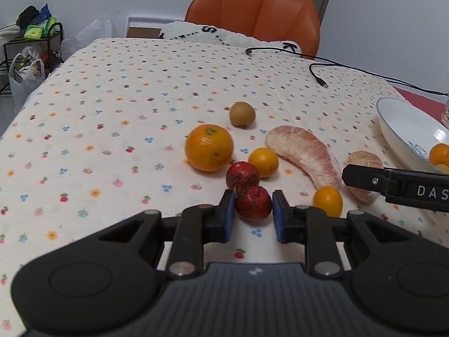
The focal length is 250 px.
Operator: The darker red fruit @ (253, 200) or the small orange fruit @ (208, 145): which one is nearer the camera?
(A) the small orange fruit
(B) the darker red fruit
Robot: B
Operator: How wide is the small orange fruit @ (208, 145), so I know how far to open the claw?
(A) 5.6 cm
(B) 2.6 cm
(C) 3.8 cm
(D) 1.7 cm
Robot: C
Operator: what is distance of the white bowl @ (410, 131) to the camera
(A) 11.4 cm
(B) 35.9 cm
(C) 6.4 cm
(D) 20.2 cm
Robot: B
